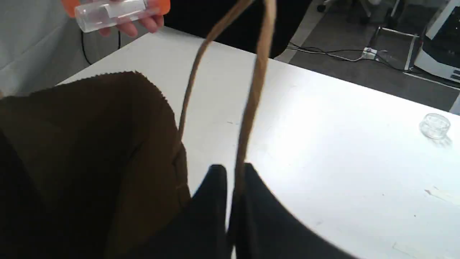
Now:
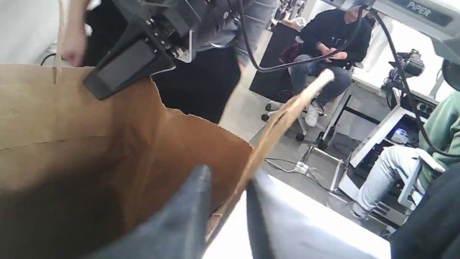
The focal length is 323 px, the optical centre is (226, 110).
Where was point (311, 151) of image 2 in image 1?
[378, 33]
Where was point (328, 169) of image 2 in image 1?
[400, 48]
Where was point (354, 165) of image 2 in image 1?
[431, 37]
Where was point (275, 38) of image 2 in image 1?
out of view
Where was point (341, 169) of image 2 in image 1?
[417, 44]
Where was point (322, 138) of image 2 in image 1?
[390, 15]
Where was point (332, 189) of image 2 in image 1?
[406, 68]
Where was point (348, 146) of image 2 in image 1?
[422, 17]
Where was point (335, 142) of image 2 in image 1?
[407, 16]
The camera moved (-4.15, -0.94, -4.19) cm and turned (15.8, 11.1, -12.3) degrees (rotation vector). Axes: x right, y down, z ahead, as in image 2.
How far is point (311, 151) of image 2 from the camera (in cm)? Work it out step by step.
In image 1: (378, 33)
Lens distortion: small
With the camera's turn undone = (378, 33) rotated by (-15.8, -11.1, 12.3) degrees = (308, 150)
Shift in x = 308 - 311 = -3 px, too small to triangulate
Depth by eye ≈ 294.3 cm
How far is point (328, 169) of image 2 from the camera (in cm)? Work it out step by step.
In image 1: (400, 48)
Lens distortion: small
With the camera's turn undone = (400, 48) rotated by (-15.8, -11.1, 12.3) degrees = (325, 168)
Shift in x = 325 - 328 = -3 px, too small to triangulate
Depth by eye ≈ 271.9 cm
